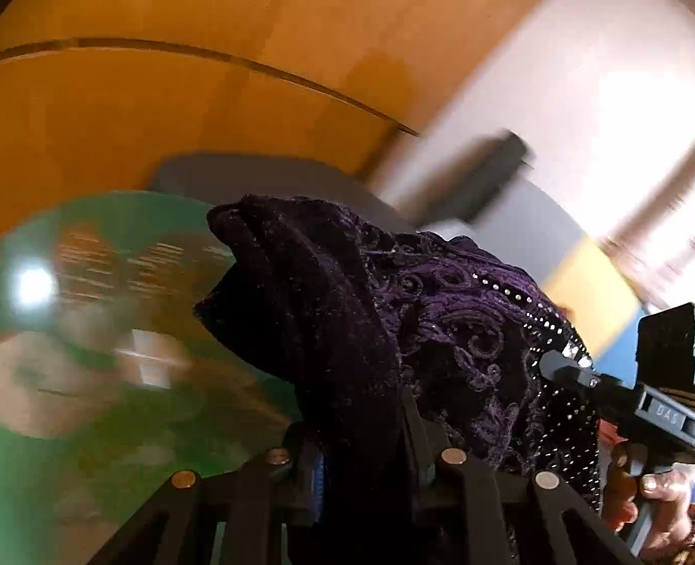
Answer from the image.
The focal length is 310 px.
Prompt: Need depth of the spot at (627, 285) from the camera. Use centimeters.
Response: 94.5 centimeters

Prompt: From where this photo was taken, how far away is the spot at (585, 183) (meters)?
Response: 1.095 meters

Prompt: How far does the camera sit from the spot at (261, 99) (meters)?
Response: 0.659 meters

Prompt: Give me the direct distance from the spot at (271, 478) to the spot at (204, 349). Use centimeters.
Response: 21.2 centimeters

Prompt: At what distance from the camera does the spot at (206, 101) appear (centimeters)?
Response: 55.2 centimeters

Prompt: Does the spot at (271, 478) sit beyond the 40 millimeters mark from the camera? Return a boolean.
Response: true

